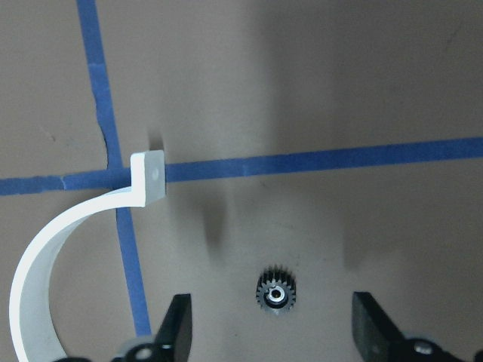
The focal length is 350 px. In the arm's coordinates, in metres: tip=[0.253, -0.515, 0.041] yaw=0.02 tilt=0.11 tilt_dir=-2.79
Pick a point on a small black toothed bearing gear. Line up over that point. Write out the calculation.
Small black toothed bearing gear: at (275, 286)
Going straight down, the gripper lands at: (272, 280)
Offset right in the image ~ 0.001 m
Offset up in the image ~ -0.004 m
Image right, in the arm's axes = (cos(yaw), sin(yaw)) = (cos(0.02), sin(0.02)) = (1.000, 0.020)
Image up, in the arm's axes = (-sin(yaw), cos(yaw)) = (-0.020, 1.000)
Move = offset right * image right + offset up * image up = 0.001 * (1.000, 0.020) + (-0.004) * (-0.020, 1.000) = (0.001, -0.004) m
Target = tip + move = (0.253, -0.515) + (0.001, -0.004) = (0.254, -0.519) m
Distance to move = sqrt(0.001**2 + (-0.004)**2) = 0.004 m
Lined up before the move (within 0.02 m)? 0.004 < 0.02, so yes
